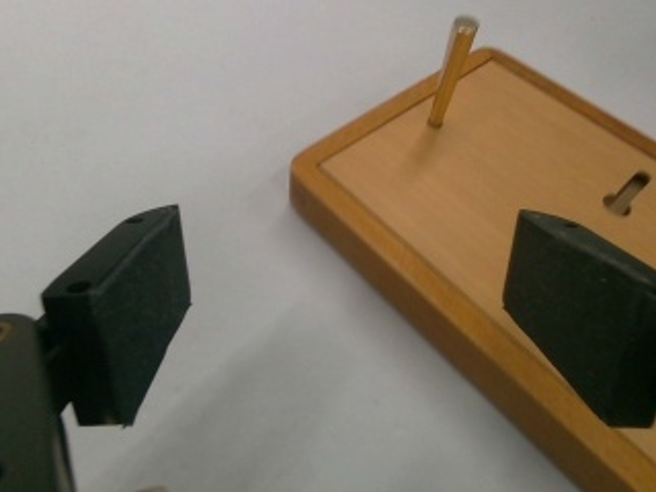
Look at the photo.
[request] what depth is the thin brass-coloured peg at (449, 70) at
Options: 159 mm | 236 mm
[reply] 159 mm
[request] Can you tell how far pixel (437, 44) is from the camera?
Options: 115 mm | 236 mm
[reply] 236 mm
[request] please estimate depth for pixel (294, 60)
Options: 384 mm | 220 mm | 126 mm
[reply] 220 mm
[request] Which one's further back, pixel (216, 308) or pixel (64, 349)?
Options: pixel (216, 308) | pixel (64, 349)
[reply] pixel (216, 308)
[request] Please tell me the depth of pixel (572, 460) as seen from the camera.
Options: 178 mm | 119 mm | 268 mm
[reply] 119 mm
[request] Estimate the distance between the camera and pixel (249, 458).
Options: 471 mm | 238 mm | 932 mm | 120 mm
[reply] 120 mm
